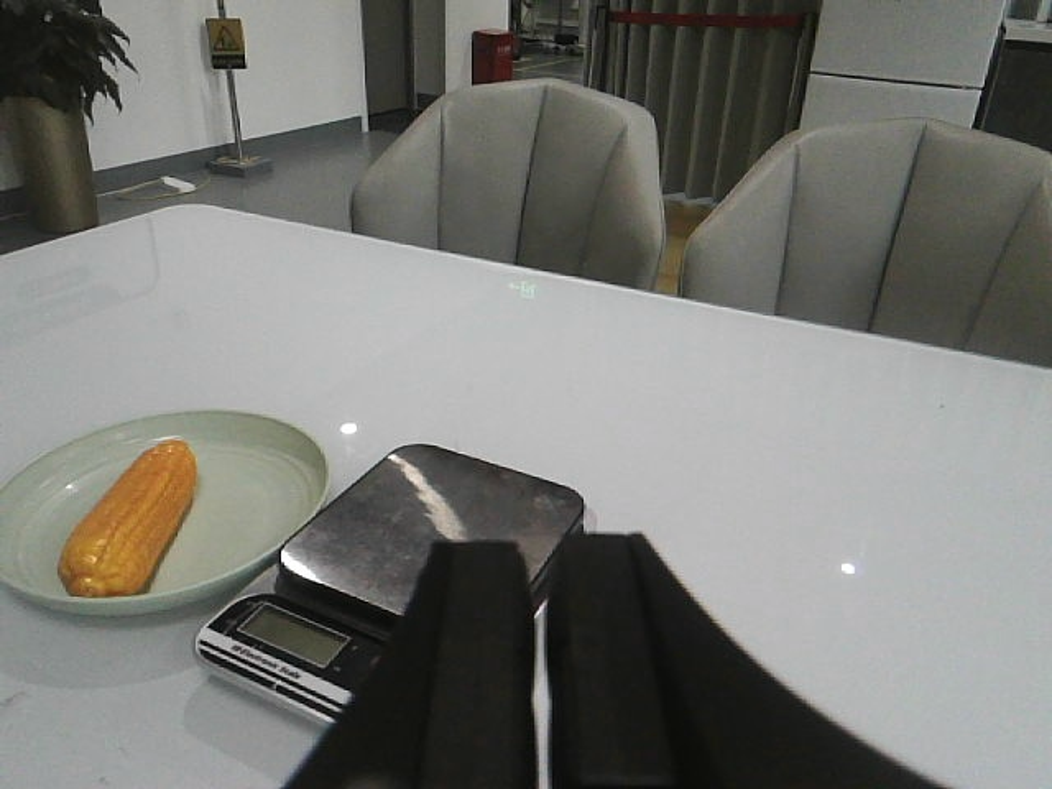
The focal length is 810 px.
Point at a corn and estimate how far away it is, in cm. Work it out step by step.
Pixel: (115, 549)
Edges: (98, 502), (169, 540)
Span in the image = sqrt((169 - 98)^2 + (540 - 502)^2) = 81 px
Actual span: about 4.3 cm
Depth = focal length * actual span / span in the image = 810 * 4.3 / 81 = 43.0 cm
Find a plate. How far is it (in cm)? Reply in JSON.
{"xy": [260, 467], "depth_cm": 56.3}
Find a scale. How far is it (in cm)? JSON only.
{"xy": [301, 636], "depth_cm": 40.3}
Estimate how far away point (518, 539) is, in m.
0.453
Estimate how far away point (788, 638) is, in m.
0.446
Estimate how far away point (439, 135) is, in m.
1.249
